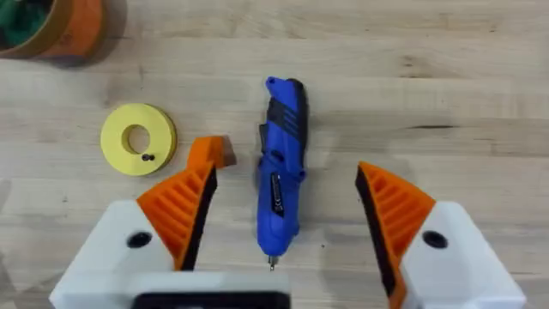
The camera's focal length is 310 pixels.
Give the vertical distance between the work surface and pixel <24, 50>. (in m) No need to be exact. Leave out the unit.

0.09

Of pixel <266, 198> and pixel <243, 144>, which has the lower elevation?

pixel <243, 144>

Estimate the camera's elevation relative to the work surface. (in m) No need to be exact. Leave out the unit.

0.39

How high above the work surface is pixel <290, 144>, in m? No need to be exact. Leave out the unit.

0.04

